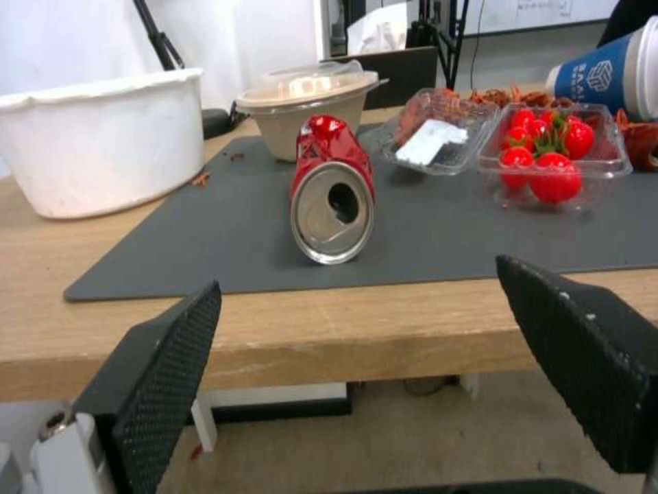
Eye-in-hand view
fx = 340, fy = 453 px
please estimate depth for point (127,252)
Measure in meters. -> ~0.273 m
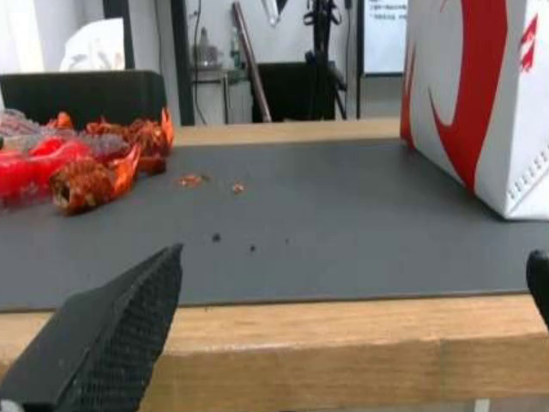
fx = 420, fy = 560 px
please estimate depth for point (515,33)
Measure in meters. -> ~0.231 m
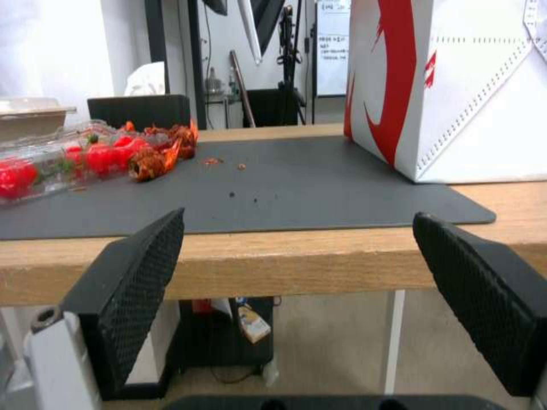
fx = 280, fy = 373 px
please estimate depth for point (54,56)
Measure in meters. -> ~0.727 m
